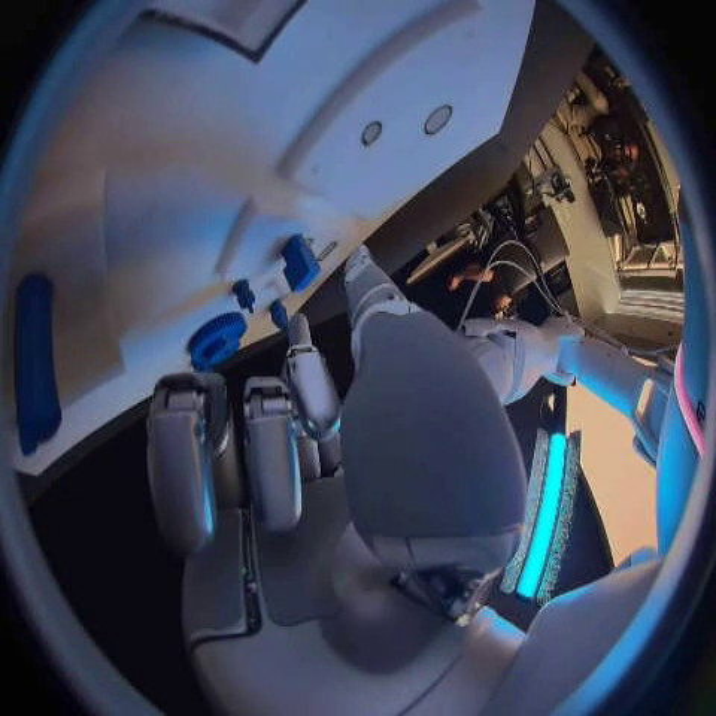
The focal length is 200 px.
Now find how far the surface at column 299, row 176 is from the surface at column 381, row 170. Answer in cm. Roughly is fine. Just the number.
6
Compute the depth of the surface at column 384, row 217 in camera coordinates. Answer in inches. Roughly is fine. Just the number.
8
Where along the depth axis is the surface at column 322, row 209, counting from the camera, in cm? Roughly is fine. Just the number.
12
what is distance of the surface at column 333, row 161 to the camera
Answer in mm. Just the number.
85
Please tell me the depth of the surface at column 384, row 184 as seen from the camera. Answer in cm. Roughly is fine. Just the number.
13
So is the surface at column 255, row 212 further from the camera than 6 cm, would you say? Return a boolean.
true
